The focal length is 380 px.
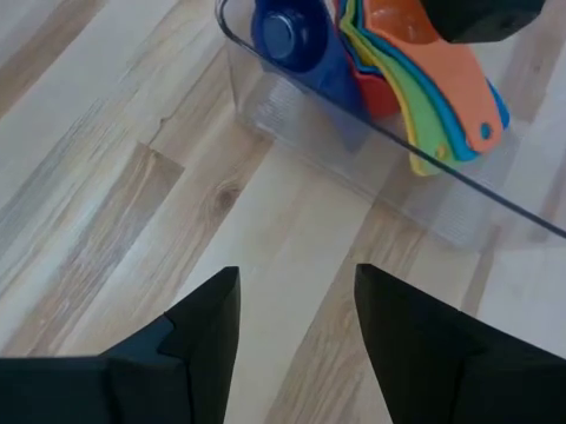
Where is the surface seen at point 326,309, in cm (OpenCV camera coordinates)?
(2.9, 6.7, 26.3)

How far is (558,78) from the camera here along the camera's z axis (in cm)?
35.4

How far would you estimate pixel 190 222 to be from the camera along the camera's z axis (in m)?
0.265

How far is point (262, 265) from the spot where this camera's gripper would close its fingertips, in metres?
0.157

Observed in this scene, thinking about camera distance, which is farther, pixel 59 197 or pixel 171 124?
pixel 171 124

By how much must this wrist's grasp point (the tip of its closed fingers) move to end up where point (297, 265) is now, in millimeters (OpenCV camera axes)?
(6, 17, 159)

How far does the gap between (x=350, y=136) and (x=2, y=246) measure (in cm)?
26.0

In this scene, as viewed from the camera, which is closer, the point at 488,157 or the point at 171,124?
the point at 171,124

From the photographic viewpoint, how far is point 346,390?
251 mm

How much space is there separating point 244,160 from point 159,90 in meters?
0.087

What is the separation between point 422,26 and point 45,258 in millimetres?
276

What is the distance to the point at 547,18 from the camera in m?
0.374

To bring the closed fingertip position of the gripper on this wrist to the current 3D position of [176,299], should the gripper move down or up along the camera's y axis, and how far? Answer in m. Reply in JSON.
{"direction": "down", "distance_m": 0.038}

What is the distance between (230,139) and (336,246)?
112mm

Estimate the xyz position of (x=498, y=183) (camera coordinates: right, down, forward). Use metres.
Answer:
(0.171, -0.023, 0.313)

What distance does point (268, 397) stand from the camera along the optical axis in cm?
24.2

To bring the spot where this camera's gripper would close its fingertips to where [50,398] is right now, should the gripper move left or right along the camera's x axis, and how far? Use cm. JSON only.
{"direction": "left", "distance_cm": 2.6}

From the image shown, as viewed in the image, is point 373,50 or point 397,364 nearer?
point 397,364

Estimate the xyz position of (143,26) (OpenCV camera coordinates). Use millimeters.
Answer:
(-113, -150, 302)

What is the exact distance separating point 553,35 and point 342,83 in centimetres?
25.5

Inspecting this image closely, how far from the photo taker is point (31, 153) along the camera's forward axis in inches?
10.22

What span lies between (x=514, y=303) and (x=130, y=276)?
27.5 centimetres

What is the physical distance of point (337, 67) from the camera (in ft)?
0.804

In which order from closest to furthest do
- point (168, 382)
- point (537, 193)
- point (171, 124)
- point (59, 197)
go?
point (168, 382) < point (59, 197) < point (171, 124) < point (537, 193)

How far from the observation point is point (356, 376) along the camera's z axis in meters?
0.255

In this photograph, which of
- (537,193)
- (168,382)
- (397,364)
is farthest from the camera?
(537,193)

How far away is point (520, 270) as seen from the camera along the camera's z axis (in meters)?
0.295
